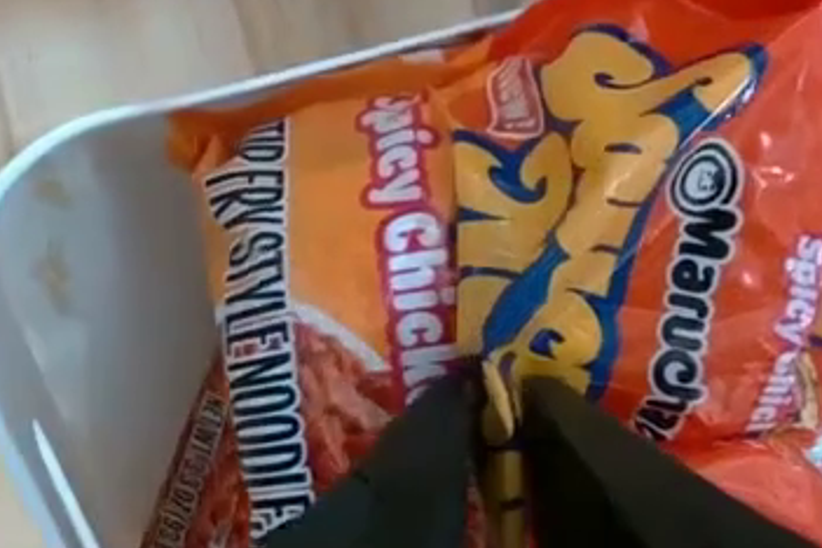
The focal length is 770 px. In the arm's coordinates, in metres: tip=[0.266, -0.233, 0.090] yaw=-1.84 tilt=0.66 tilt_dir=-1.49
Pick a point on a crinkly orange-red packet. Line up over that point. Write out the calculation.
Crinkly orange-red packet: at (605, 162)
Spot straight below the gripper: (255, 311)
Error right in the image ≈ 0.014 m
Error up in the image ≈ 0.035 m
Image right, in the arm's axes = (cos(yaw), sin(yaw)) = (cos(-1.84), sin(-1.84)) = (-0.266, -0.964)
Image up, in the arm's axes = (-sin(yaw), cos(yaw)) = (0.964, -0.266)
Move = error right × image right + error up × image up = 0.014 × (-0.266, -0.964) + 0.035 × (0.964, -0.266) = (0.030, -0.023) m
Goal = tip + move = (0.266, -0.233) + (0.030, -0.023) = (0.296, -0.256) m
Distance to move = √(0.030² + (-0.023)²) = 0.038 m
Lined up before moving (within 0.02 m)? 0.038 ≥ 0.02, so no
